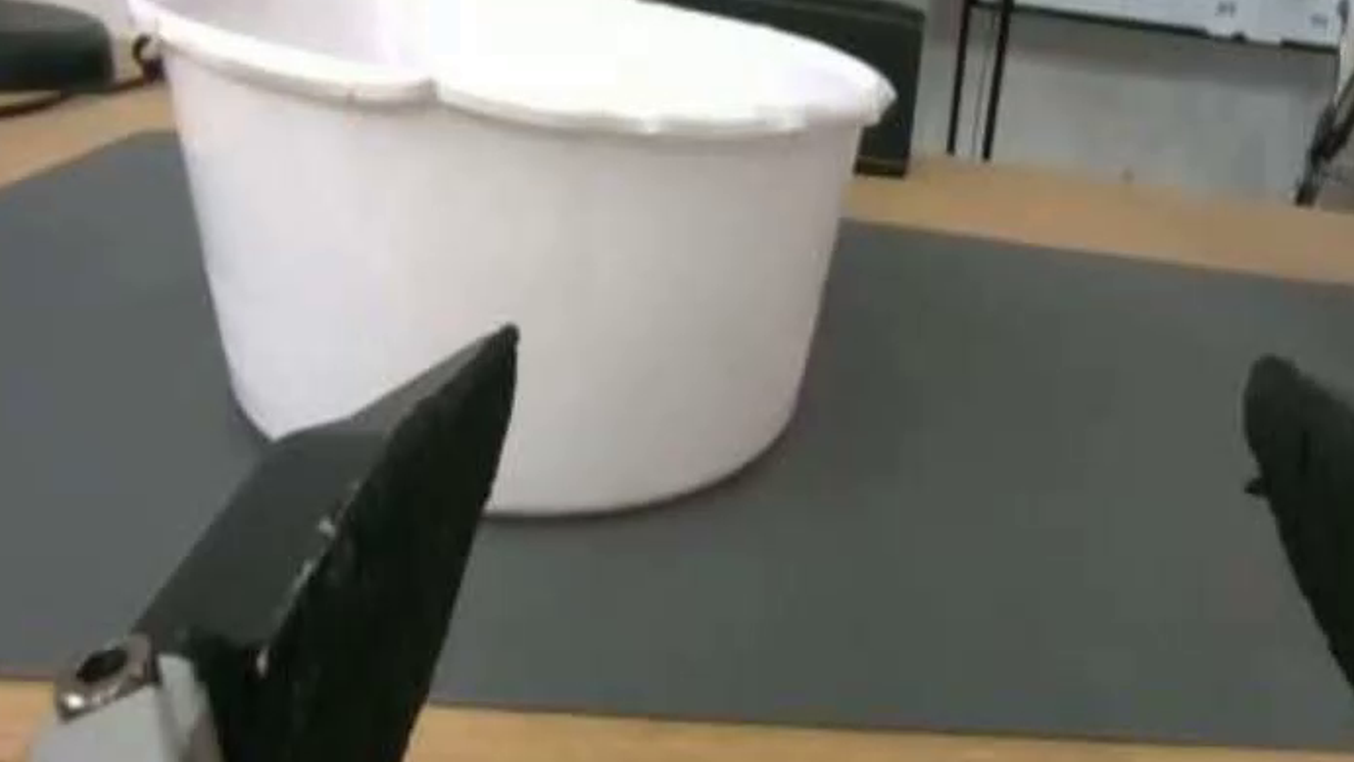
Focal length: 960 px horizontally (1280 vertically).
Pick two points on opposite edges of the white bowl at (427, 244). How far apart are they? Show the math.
Actual size ≈ 17.8 cm
Edges: (201, 227), (824, 276)
Size in the image = √((824 - 201)² + (276 - 227)²) = 625 px
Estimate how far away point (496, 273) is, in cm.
24.1
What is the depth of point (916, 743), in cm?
22.8
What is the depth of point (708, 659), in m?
0.240
